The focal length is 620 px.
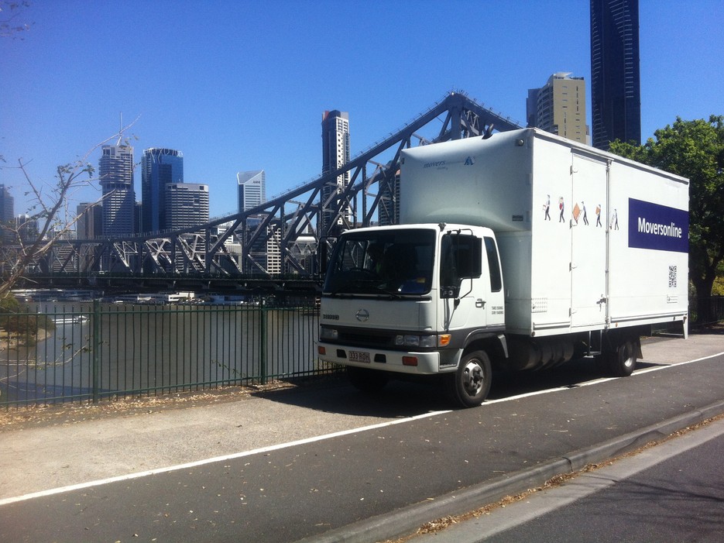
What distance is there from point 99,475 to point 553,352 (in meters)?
7.16

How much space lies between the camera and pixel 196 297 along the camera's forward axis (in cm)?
3071

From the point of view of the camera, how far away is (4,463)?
19.7 ft

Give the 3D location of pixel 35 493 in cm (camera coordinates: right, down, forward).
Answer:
(-276, 187, 524)

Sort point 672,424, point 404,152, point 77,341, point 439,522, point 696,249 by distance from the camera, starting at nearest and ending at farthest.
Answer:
1. point 439,522
2. point 672,424
3. point 404,152
4. point 77,341
5. point 696,249

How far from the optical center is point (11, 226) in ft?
29.0

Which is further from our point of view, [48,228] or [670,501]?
[48,228]

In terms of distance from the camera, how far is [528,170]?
29.7ft

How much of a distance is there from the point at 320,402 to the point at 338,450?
2693mm

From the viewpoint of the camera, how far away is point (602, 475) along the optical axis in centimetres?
623

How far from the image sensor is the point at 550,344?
33.1 feet

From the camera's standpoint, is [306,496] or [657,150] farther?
[657,150]

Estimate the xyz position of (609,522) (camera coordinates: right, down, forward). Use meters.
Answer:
(1.97, 2.00, 4.95)

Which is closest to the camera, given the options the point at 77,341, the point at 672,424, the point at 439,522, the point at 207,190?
the point at 439,522

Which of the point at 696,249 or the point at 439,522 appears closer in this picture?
the point at 439,522

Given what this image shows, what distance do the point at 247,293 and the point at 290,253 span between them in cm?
4500

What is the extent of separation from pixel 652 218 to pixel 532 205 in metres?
4.91

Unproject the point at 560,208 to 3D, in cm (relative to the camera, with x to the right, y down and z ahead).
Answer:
(311, -98, 974)

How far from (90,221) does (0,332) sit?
8.13ft

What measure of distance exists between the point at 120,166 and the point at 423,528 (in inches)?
296

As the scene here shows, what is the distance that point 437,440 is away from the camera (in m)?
7.18

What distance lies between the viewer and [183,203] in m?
69.7

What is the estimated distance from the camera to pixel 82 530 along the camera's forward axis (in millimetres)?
4491
